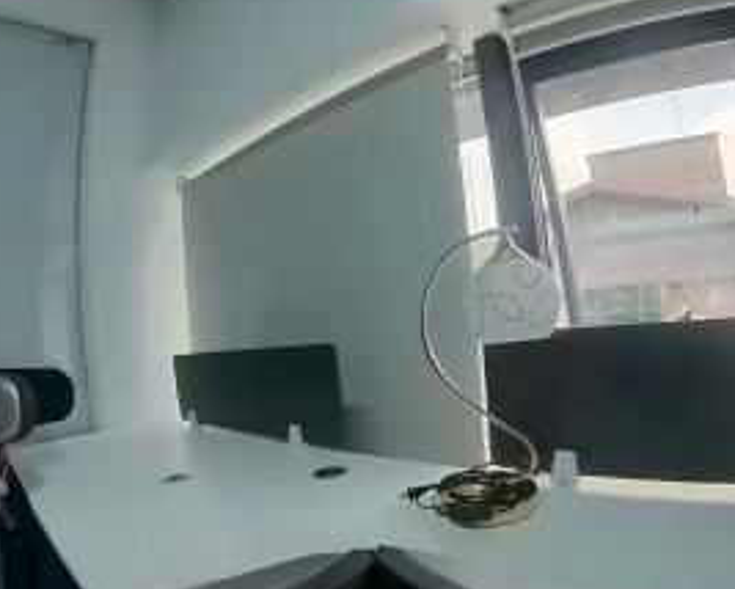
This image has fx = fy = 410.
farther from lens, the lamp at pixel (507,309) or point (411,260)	Point (411,260).
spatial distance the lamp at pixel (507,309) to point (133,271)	1.55 m.
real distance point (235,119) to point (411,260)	0.78 m.
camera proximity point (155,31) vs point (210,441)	Point (210,441).
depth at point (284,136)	1.32 m.
